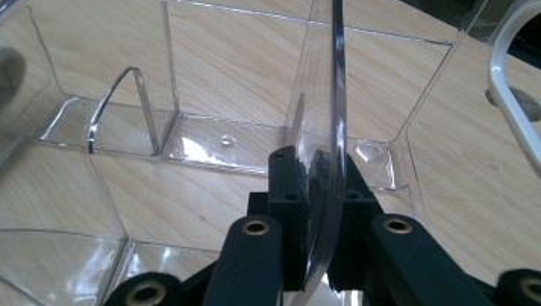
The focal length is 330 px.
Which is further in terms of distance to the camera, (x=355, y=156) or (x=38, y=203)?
(x=355, y=156)

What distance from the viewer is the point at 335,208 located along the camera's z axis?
0.226 feet

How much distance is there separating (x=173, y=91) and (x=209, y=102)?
28 mm

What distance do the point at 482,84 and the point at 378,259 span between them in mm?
316

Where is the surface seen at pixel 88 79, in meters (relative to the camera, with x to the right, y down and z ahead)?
(-0.139, -0.056, 0.254)

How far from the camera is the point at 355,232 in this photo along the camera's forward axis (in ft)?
0.247

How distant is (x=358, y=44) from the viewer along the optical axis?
325 millimetres

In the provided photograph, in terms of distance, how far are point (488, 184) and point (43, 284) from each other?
275 millimetres

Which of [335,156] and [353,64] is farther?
[353,64]

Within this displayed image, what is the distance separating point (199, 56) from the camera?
0.282 m

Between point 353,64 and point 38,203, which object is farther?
point 353,64

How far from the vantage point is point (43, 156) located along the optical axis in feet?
0.672

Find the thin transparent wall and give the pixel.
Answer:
(331, 82)

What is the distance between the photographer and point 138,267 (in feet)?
0.548

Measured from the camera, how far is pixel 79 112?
235 millimetres

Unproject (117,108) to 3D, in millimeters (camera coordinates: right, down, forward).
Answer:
(-108, -32, 235)

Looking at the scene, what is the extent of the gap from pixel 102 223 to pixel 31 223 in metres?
0.036

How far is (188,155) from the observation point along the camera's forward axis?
215mm
